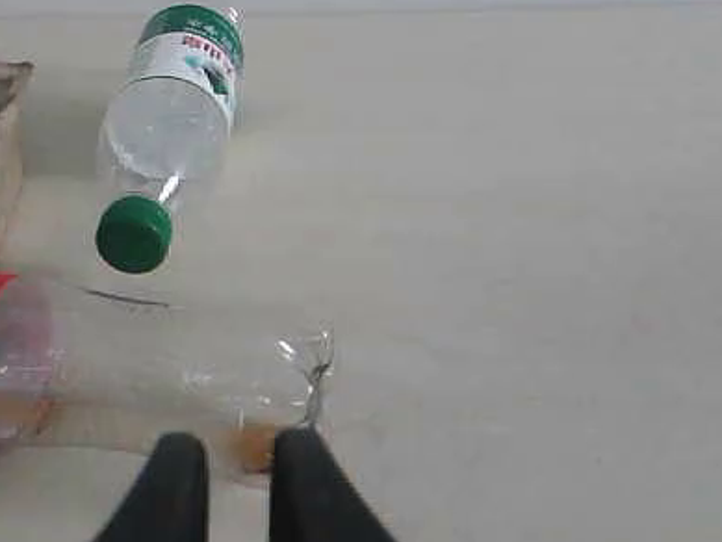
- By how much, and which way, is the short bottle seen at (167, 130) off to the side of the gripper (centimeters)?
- I'd say 3.2 centimeters left.
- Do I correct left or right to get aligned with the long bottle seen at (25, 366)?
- Left, as far as I can tell.
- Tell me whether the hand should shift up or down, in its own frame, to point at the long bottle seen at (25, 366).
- The gripper should go down.
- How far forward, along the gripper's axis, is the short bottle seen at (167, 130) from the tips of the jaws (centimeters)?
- 34.0 centimeters in the pointing direction.
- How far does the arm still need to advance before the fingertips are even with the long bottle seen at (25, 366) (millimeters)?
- The long bottle seen at (25, 366): 212 millimeters.
